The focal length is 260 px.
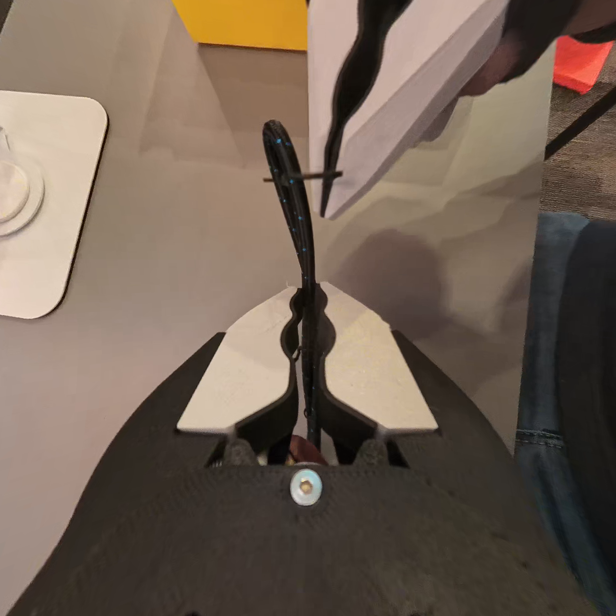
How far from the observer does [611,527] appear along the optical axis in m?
0.191

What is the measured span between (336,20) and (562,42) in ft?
4.856

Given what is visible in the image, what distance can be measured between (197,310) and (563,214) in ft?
1.338

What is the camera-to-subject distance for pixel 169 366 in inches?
8.95

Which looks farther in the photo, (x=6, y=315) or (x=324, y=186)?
(x=6, y=315)

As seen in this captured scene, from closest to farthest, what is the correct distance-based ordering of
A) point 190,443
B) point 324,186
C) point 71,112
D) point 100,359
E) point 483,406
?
point 190,443, point 324,186, point 483,406, point 100,359, point 71,112

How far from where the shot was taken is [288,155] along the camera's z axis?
0.101 metres

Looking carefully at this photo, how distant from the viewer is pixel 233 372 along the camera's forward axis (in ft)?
0.255

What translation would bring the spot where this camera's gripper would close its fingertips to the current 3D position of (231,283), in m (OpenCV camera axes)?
(-0.070, -0.011, 0.091)

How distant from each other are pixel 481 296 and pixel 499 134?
0.151m

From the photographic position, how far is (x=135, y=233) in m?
0.245

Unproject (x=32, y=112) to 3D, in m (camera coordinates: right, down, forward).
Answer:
(-0.282, -0.200, 0.264)

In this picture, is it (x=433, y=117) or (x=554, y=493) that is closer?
(x=433, y=117)

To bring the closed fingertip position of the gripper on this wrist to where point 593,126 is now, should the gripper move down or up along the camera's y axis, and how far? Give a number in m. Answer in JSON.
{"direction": "up", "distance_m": 0.658}

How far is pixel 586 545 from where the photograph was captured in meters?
0.200

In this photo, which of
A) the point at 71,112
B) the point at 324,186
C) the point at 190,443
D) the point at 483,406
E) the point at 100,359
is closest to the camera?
the point at 190,443

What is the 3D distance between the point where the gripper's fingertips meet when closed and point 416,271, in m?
0.126

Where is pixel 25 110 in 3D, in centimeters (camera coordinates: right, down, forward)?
(-29.0, -20.3, 26.5)

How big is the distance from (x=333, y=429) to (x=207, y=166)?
10.51 inches

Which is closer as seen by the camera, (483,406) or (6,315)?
(483,406)

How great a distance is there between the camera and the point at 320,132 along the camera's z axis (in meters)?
0.085

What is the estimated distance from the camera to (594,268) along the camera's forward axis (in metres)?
0.239

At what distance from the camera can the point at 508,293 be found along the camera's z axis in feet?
0.710

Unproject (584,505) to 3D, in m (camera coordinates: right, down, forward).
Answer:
(0.219, 0.156, 0.205)

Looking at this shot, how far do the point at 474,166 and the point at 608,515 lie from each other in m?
0.294

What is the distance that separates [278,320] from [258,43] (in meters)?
0.308

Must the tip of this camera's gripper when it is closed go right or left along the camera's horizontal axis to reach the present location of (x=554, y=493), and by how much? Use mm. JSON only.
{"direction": "right", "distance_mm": 204}
